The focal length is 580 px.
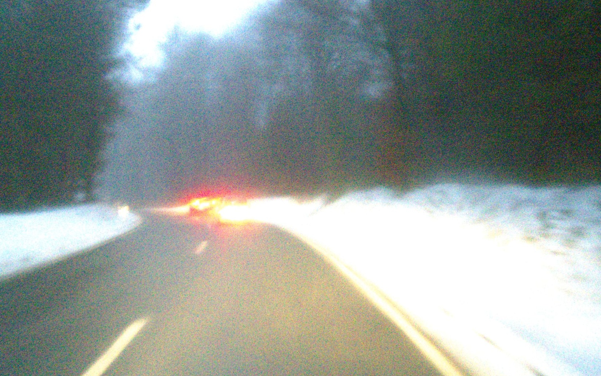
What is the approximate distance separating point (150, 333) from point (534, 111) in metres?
12.3

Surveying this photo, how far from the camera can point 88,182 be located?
4078cm

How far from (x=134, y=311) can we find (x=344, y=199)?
79.0 ft

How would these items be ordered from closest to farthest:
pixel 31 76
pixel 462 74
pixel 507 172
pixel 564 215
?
pixel 564 215 < pixel 507 172 < pixel 462 74 < pixel 31 76

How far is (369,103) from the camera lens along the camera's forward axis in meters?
23.6

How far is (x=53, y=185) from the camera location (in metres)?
33.7

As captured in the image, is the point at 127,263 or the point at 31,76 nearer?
the point at 127,263

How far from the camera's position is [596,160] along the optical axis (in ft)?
37.4

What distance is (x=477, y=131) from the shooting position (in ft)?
63.7

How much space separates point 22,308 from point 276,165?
4585cm

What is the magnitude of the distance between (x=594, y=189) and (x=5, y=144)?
19956 mm

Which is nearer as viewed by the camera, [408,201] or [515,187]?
[515,187]

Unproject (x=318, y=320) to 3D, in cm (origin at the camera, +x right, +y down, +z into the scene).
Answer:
(22, 149, 679)

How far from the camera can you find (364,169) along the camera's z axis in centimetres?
2978

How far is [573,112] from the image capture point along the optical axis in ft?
42.5

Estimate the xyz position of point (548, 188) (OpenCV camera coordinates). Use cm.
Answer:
(532, 2, 1244)

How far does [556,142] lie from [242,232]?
53.5 feet

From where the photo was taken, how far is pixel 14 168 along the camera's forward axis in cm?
2719

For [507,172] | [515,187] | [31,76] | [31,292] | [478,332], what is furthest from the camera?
[31,76]

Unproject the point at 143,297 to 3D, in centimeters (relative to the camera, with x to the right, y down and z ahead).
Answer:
(-223, 148, 814)

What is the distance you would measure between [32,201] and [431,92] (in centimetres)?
2008

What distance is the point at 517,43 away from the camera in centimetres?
1371

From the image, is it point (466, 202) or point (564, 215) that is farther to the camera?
point (466, 202)
